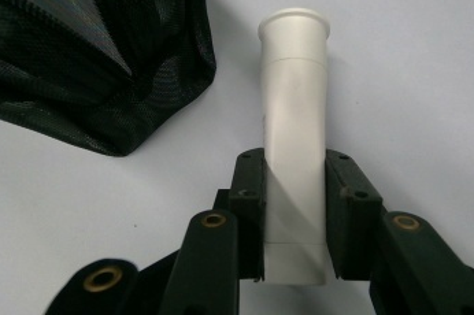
the white plastic tube longest dimension - 78 millimeters
